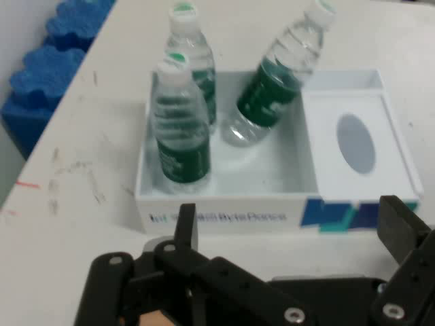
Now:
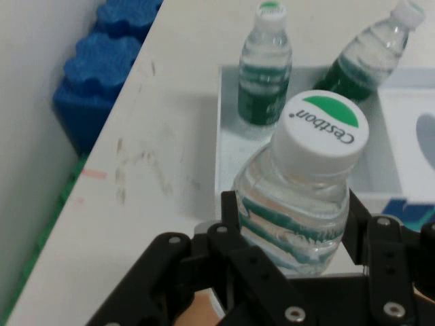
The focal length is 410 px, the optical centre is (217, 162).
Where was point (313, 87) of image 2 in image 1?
[244, 90]
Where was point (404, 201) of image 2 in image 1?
[321, 200]
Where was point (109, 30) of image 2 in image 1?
[58, 42]
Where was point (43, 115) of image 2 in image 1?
out of view
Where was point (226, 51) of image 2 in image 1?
hidden
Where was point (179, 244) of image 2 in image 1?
on the gripper
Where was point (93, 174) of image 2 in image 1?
[27, 186]
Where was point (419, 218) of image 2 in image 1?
[341, 218]
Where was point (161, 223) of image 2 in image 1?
[92, 232]
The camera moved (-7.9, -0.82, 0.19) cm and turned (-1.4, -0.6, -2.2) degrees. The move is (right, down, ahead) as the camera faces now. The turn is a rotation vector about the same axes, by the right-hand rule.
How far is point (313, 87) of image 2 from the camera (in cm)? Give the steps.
Match in image 1: (244, 90)
Lens distortion: small
With the camera's turn undone = (244, 90) rotated by (1.4, 0.6, 2.2) degrees = (251, 81)
Shift in x = 251 - 313 = -62 px
Pixels from centre = 251 - 217 = 34 px
Depth = (focal length * move right - pixels from centre * move ahead) / shift = (410 * (-7.9) - 34 * 0.19) / (-62) = (-3239 - 6.46) / (-62) = -3245.46 / (-62) = 52.3 cm
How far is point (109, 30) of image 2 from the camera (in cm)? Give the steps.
Match in image 1: (58, 42)
Lens distortion: small
With the camera's turn undone = (58, 42) rotated by (1.4, 0.6, 2.2) degrees = (67, 26)
Shift in x = 67 - 109 = -42 px
Pixels from centre = 67 - 217 = -150 px
Depth = (focal length * move right - pixels from centre * move ahead) / shift = (410 * (-7.9) - (-150) * 0.19) / (-42) = (-3239 - (-28.5)) / (-42) = -3210.5 / (-42) = 76.4 cm
